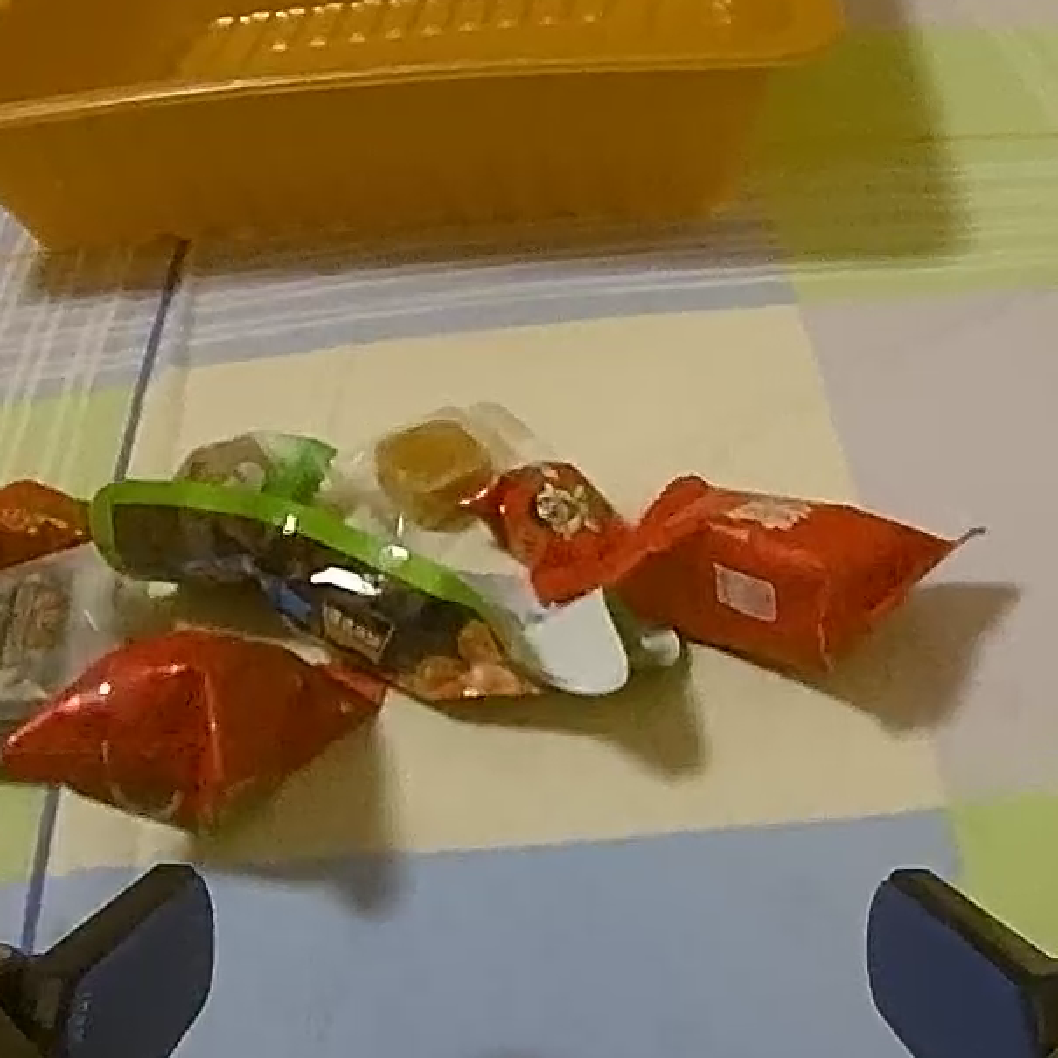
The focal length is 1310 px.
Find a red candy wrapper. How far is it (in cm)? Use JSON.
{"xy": [177, 726], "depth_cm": 20.9}
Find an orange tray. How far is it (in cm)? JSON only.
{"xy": [499, 16], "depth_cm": 44.8}
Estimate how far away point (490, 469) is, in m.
0.28
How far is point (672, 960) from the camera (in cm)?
21.0
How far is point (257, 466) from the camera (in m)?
0.27
